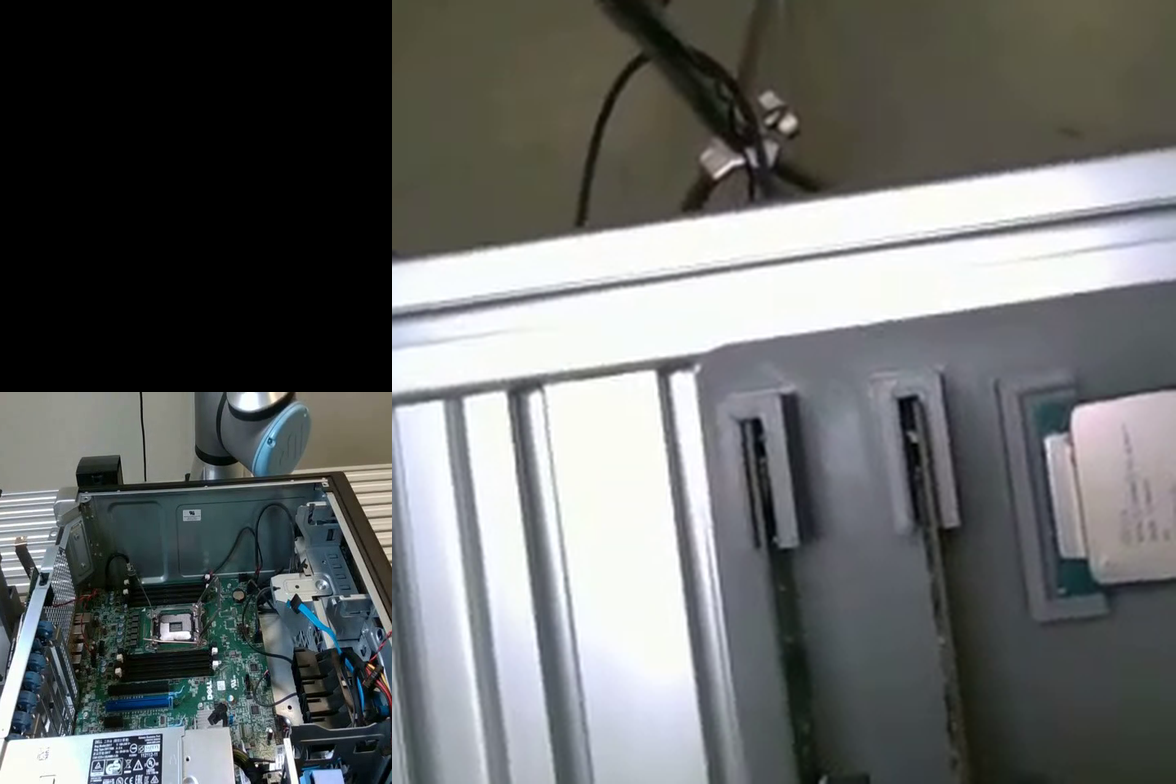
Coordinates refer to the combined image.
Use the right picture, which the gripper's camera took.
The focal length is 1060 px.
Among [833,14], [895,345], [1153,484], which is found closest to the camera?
[1153,484]

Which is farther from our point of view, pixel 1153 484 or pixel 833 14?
pixel 833 14

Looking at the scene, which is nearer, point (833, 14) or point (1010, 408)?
point (1010, 408)

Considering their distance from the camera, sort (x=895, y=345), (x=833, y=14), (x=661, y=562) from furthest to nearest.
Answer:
(x=833, y=14)
(x=661, y=562)
(x=895, y=345)

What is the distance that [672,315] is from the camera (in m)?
0.275

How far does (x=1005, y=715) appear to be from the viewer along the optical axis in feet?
0.811

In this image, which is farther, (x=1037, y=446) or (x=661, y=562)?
(x=661, y=562)

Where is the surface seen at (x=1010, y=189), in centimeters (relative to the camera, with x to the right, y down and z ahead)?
(5.7, -5.0, 26.0)

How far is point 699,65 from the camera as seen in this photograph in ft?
1.968

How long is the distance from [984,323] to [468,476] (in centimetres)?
14.1

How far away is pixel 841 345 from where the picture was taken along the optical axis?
10.09 inches

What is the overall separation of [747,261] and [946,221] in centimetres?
5.1

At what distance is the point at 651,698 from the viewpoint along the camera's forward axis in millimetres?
274

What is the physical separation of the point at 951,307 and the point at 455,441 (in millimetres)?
135

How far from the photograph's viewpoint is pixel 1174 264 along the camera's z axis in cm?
25.3

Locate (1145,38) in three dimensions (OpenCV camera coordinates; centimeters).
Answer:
(38.2, -37.3, 109.6)

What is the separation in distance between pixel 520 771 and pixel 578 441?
0.088 m

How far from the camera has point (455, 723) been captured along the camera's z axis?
0.925 feet

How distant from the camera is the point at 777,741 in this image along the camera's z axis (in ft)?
0.821

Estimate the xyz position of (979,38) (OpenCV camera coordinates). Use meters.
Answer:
(0.209, -0.377, 1.121)

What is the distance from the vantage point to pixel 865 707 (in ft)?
0.826

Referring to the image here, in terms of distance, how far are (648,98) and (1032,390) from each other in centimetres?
99.6
